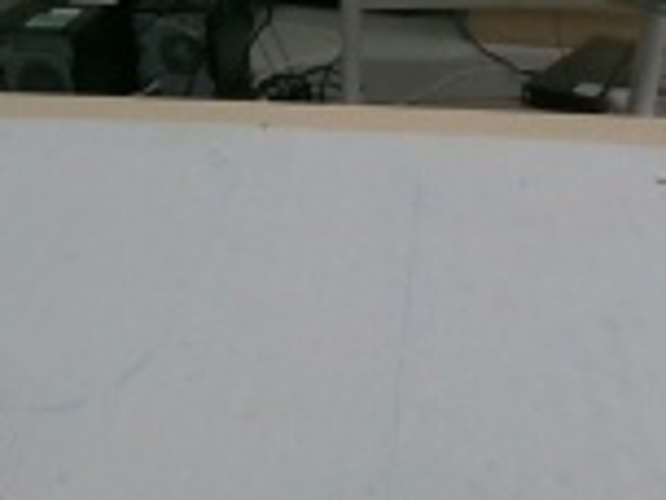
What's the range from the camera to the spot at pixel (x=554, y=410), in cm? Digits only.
25.3
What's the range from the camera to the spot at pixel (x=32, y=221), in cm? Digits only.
35.1
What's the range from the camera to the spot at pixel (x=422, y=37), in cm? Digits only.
269.4
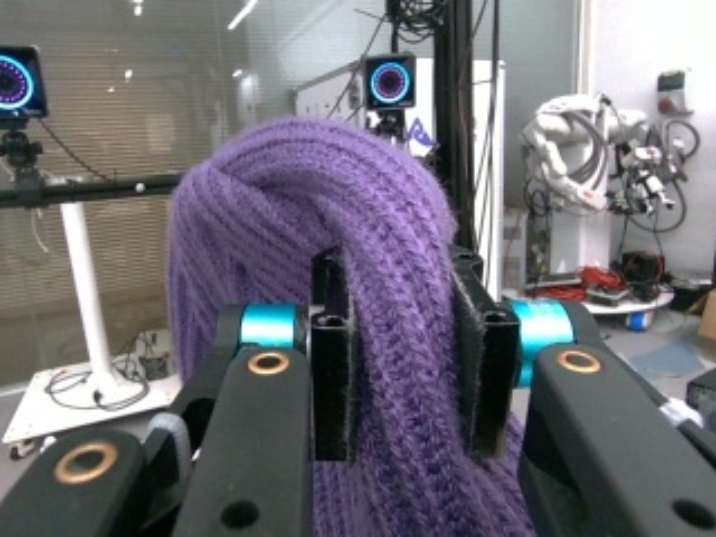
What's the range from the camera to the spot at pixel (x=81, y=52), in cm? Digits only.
183.6
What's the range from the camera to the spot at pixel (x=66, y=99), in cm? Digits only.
184.3
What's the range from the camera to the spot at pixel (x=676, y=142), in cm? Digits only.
286.6
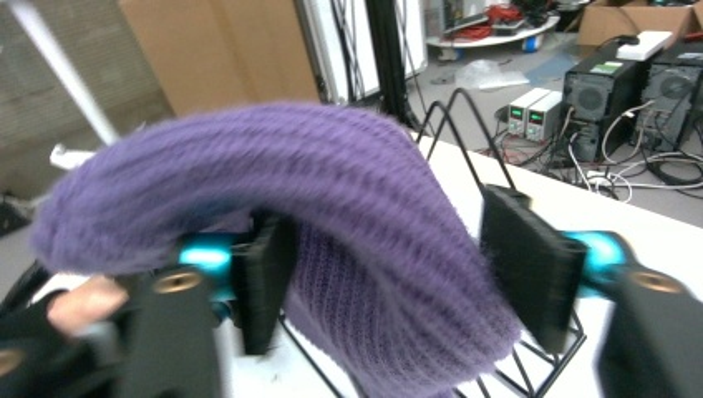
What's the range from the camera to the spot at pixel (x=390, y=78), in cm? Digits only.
139.4
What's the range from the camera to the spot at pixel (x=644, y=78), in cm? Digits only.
129.4
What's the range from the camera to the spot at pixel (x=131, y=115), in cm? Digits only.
225.9
